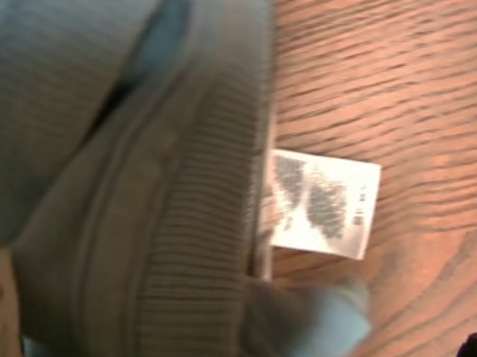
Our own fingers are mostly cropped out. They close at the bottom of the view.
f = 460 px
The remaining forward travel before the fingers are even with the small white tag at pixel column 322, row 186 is 8 centimeters.
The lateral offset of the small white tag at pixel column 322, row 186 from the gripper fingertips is 3 centimeters to the right.
